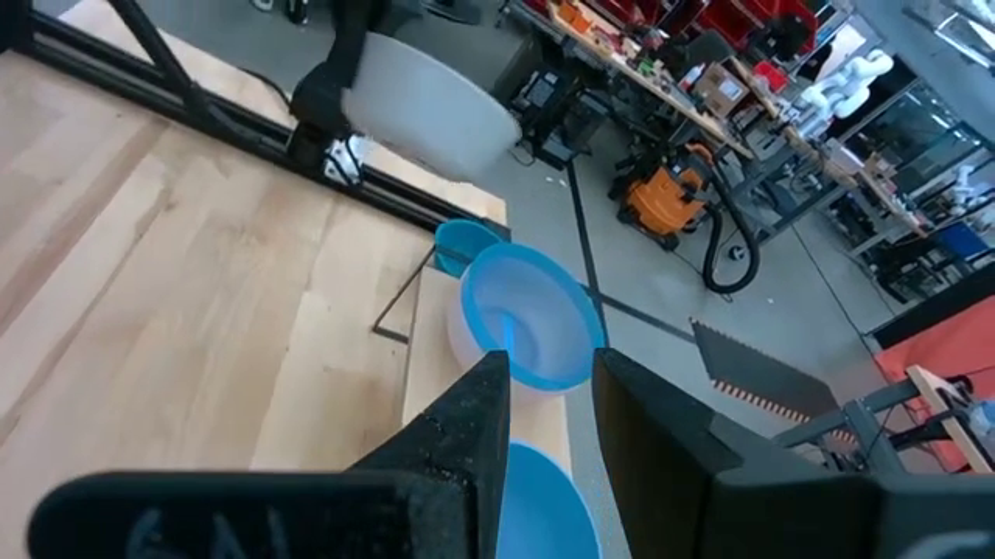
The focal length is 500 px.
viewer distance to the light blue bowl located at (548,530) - 410mm
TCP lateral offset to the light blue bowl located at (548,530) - Right by 29mm
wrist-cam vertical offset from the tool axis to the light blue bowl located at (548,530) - Down by 278mm
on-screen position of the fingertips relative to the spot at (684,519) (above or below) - Above
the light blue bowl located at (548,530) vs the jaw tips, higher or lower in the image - Lower
